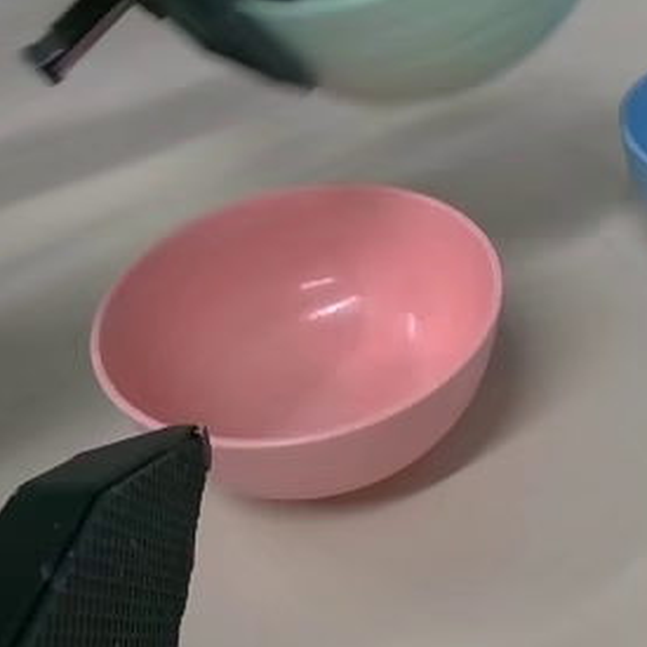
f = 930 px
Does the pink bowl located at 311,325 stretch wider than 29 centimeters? No.
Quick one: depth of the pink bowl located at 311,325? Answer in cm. ~35.3 centimeters.
